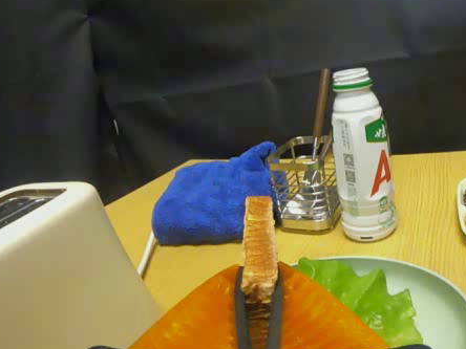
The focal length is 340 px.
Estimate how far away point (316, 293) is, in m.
0.110
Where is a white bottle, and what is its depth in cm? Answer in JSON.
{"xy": [361, 143], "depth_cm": 31.9}
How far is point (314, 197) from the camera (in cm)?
40.0
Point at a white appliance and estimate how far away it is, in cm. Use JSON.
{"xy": [6, 287], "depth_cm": 12.1}
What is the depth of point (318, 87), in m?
0.669
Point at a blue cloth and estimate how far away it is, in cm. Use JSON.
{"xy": [203, 203], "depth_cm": 41.4}
